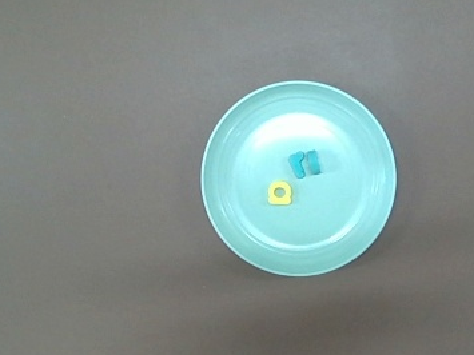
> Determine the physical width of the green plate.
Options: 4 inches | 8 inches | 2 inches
8 inches
